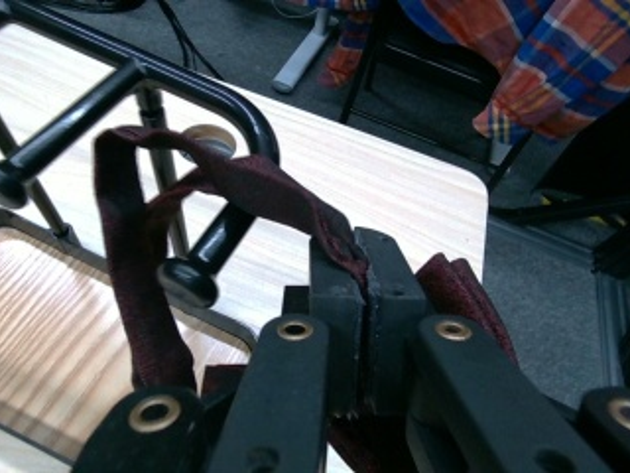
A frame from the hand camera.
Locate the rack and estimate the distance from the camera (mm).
x=150, y=73, 119 mm
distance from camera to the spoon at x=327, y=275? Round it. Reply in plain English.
This photo doesn't show any spoon.
